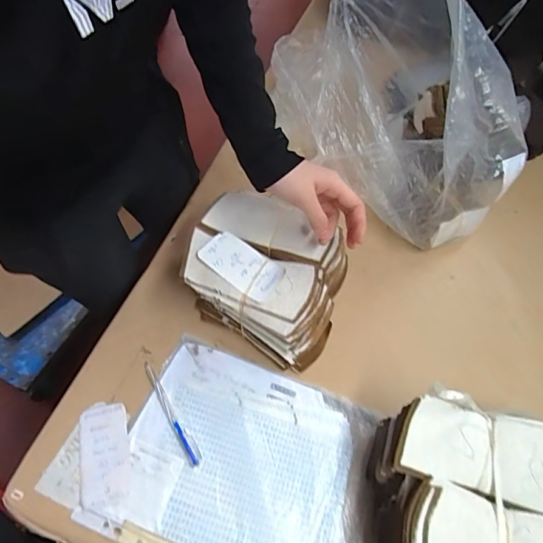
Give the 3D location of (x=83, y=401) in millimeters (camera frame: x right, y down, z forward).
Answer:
(-221, 153, 505)

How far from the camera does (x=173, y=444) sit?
47.5cm

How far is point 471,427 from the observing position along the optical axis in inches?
16.01

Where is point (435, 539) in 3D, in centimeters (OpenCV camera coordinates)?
(13.8, 22.5, 36.1)

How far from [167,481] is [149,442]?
0.047m

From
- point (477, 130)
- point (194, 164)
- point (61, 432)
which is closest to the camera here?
point (61, 432)

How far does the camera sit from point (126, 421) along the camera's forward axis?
48.8 cm

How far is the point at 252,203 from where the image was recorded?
0.551 metres

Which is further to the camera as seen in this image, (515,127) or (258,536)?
(515,127)

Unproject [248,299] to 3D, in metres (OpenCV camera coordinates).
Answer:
(-0.026, 0.031, 0.477)

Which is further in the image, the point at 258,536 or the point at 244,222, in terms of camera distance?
the point at 244,222

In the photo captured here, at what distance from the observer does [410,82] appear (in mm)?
652

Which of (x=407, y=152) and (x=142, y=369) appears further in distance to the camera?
(x=407, y=152)

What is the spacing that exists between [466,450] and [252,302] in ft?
0.829

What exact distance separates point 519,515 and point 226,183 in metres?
0.562

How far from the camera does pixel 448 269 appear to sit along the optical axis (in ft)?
1.997

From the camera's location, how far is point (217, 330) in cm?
55.3

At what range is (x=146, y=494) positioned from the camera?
0.447m

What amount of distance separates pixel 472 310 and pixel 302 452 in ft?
0.994

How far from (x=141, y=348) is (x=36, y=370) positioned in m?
0.709

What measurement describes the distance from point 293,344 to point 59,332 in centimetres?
88.1

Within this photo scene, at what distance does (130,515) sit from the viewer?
1.431ft

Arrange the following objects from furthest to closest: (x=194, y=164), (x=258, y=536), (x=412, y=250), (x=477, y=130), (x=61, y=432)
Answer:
1. (x=194, y=164)
2. (x=412, y=250)
3. (x=477, y=130)
4. (x=61, y=432)
5. (x=258, y=536)
